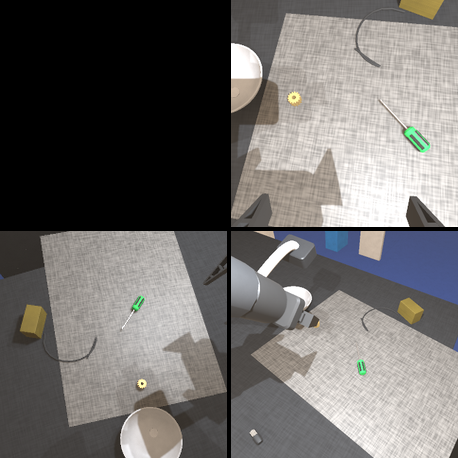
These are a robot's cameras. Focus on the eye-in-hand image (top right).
[request] How far from the camera would you say the screwdriver at (413, 135) is in centimeters? Just the number.
[reply] 31.8
[request] Is the distance from the camera to pixel (349, 189) smaller than the distance from the camera to pixel (456, 89)? (Y/N)
[reply] Y.
[request] What's the as-the-crow-flies distance from the coin at (234, 92) to the screwdriver at (413, 135) in centimeters? Just the number.
[reply] 33.5
[request] From the camera, how far is the coin at (234, 92) in centimeters? Just the number.
[reply] 35.3
